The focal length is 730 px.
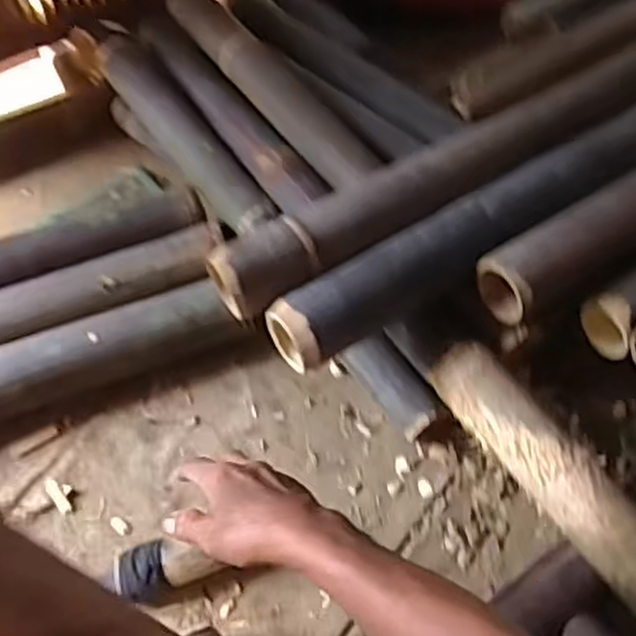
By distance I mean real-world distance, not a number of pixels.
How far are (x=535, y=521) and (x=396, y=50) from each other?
733mm

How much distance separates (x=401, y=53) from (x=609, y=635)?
0.849 metres

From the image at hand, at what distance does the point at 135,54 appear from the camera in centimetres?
100.0

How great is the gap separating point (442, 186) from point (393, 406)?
9.28 inches

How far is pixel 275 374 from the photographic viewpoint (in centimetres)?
85.1

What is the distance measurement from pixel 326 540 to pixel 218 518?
0.315 ft

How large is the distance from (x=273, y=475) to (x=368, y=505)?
202 mm

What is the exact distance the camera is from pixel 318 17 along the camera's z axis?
1142mm

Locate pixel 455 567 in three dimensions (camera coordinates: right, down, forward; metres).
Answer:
(0.136, 0.244, 0.714)

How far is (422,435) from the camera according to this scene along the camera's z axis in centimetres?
78.7

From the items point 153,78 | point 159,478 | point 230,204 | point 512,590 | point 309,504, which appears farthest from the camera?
point 153,78

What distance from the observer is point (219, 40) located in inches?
36.95

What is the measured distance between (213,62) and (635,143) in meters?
0.529

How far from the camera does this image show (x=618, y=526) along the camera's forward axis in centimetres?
58.9

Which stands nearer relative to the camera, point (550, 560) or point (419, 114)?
point (550, 560)

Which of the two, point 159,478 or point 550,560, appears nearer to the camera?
point 550,560

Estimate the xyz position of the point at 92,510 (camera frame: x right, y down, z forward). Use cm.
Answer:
(-22.9, 19.7, 78.4)

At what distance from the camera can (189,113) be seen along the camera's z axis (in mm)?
932

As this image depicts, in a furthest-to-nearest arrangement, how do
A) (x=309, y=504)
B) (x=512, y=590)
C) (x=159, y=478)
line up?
(x=159, y=478)
(x=512, y=590)
(x=309, y=504)

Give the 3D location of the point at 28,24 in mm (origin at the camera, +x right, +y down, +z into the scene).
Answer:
(-404, -415, 1069)

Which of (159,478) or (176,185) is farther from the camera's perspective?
(176,185)

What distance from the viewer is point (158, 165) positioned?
103.7 centimetres

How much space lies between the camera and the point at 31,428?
0.846 m
